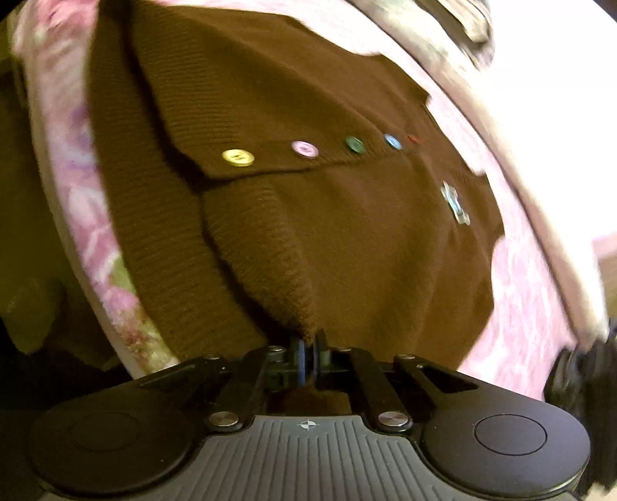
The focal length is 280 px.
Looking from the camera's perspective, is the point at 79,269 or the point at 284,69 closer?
the point at 79,269

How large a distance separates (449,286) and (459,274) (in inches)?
1.05

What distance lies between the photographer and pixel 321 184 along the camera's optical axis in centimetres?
17.5

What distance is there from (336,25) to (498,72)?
51.9 centimetres

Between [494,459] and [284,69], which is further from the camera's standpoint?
[284,69]

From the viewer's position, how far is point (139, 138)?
127 millimetres

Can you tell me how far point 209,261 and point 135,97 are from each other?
113 mm

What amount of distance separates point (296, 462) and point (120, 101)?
0.19 meters

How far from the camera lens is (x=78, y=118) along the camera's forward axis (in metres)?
0.13

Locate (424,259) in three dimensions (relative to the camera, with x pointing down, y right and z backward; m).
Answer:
(-0.004, 0.090, -0.195)

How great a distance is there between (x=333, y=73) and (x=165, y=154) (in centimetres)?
23.1

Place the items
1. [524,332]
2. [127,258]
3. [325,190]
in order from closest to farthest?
[127,258] < [325,190] < [524,332]

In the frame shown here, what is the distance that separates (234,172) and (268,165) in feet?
0.08

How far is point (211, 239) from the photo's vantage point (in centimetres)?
13.4

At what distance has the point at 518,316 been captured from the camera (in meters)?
0.32

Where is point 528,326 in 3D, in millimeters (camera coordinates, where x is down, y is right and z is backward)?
(95, 352, -333)

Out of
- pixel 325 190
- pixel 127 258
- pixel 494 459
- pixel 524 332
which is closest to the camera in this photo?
pixel 494 459

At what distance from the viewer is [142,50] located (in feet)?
0.39

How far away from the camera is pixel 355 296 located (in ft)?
0.55

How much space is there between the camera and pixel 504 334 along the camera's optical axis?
0.28 meters

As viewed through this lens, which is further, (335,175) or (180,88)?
(335,175)

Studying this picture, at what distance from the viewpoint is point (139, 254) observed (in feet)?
0.39

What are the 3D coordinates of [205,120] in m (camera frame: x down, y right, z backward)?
(-0.078, -0.052, -0.135)
